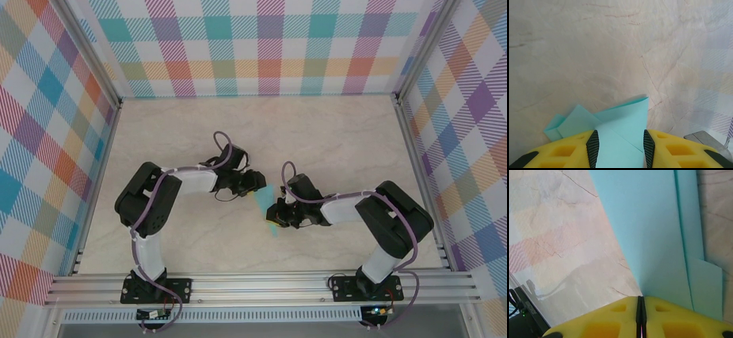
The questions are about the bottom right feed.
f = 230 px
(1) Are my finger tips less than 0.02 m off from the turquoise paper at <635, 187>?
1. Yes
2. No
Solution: 2. No
